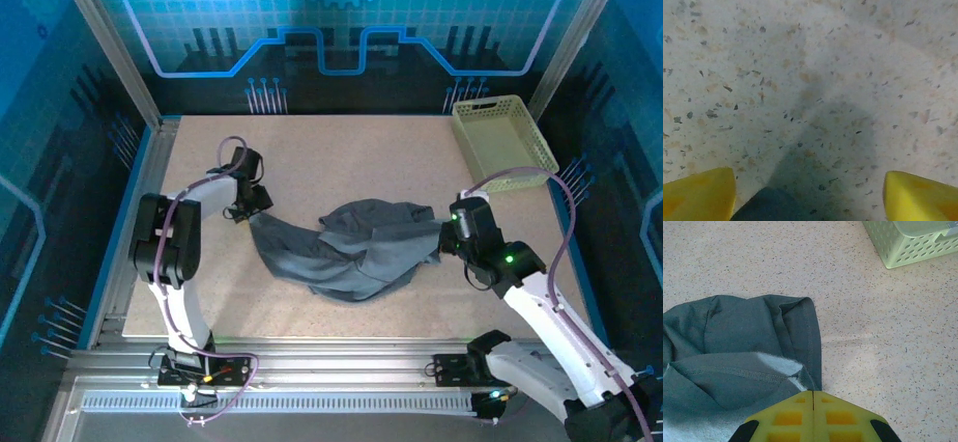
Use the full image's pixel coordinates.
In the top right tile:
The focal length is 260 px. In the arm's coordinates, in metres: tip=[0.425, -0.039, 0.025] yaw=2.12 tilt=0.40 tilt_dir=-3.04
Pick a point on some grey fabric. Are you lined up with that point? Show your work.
Grey fabric: at (772, 218)
Going straight down, the gripper lands at: (803, 170)
Gap right in the picture ≈ -0.014 m
Gap up in the picture ≈ -0.006 m
Picture right, in the arm's axes = (cos(yaw), sin(yaw)) = (cos(2.12), sin(2.12)) = (-0.522, 0.853)
Picture up, in the arm's axes = (-sin(yaw), cos(yaw)) = (-0.853, -0.522)
Move = gap right × picture right + gap up × picture up = -0.014 × (-0.522, 0.853) + (-0.006) × (-0.853, -0.522) = (0.012, -0.009) m
New position = tip + move = (0.425, -0.039) + (0.012, -0.009) = (0.437, -0.048) m
Distance to move = √(0.012² + (-0.009)²) = 0.015 m
Lined up (within 0.02 m)? 0.015 < 0.02, so yes
